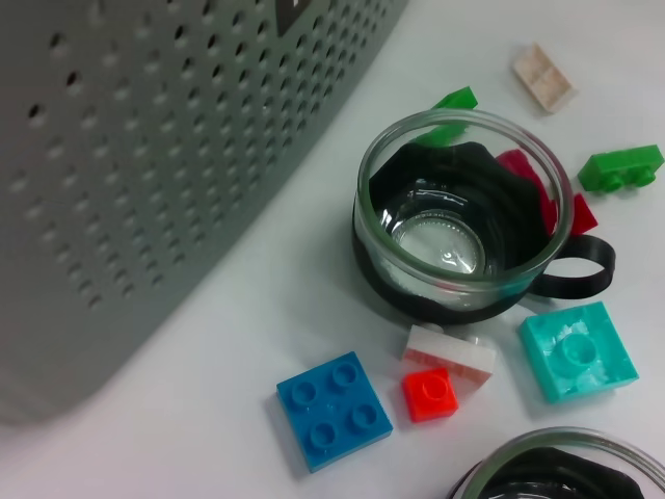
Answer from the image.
Which is horizontally closer to the right edge of the image, the teal block at (x=576, y=352) or the white block at (x=432, y=348)? the teal block
If this picture were rotated 180 degrees, would the red block at (x=430, y=397) end up to the right or left of the handle? right
Facing the camera, which way do I nudge the handle so it gets nearer the red block at (x=430, y=397), my left or right? right
If the robot visits the white block at (x=432, y=348) first and then the teal block at (x=576, y=352), which way does it travel between them, right or left? right
Holding which one near the lens would still let the robot see more of the scene, the teal block at (x=576, y=352) or the red block at (x=430, y=397)? the red block
To drag a selection box from the center of the handle to the center of the teal block at (x=576, y=352) in top-origin pixel coordinates, would the y displacement be positive or negative? positive
